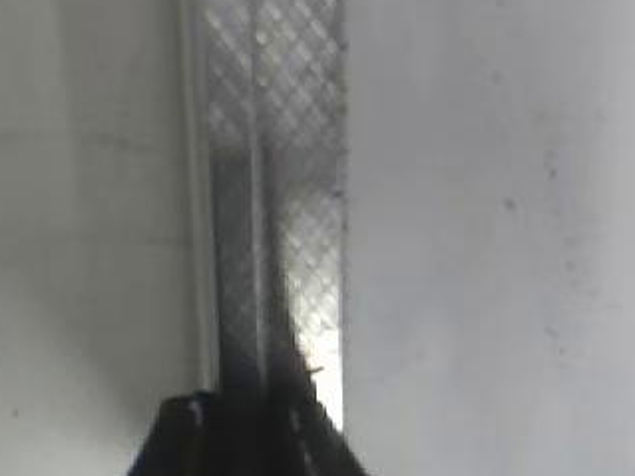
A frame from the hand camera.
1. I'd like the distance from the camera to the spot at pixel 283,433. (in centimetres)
10.6 cm.
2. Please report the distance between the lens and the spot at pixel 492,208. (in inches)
It's about 4.9 in away.
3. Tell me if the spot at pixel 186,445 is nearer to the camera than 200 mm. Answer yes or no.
yes
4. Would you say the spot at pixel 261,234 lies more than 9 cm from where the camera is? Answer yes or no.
yes
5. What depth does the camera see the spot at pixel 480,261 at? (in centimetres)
12.6 cm or so.
